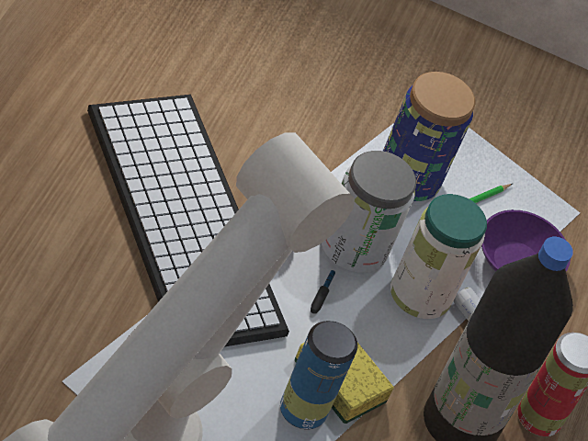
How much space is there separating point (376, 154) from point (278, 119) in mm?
222

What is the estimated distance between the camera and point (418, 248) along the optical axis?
6.452 feet

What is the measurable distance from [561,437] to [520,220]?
1.07 metres

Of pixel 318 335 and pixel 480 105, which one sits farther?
pixel 480 105

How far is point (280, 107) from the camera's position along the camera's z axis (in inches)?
86.69

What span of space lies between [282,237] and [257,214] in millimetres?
31

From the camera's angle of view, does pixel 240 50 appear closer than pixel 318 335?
No

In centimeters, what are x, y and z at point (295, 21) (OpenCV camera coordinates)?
(0.2, -25.8, 230.5)

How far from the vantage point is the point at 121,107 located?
211.4 centimetres

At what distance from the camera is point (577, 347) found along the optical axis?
1891mm

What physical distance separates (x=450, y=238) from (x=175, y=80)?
1.479ft

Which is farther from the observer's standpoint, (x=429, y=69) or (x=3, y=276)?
(x=429, y=69)

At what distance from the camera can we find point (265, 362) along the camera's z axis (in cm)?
194.9

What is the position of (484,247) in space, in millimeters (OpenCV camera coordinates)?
(226, 32, 2104)

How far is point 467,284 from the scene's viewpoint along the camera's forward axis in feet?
6.85

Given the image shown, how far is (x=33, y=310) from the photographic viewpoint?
6.302 feet

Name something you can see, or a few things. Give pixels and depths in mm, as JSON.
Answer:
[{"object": "keyboard", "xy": [174, 194], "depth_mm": 2048}, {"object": "can", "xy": [556, 387], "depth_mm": 1904}]

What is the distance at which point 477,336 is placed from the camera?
1.81 meters
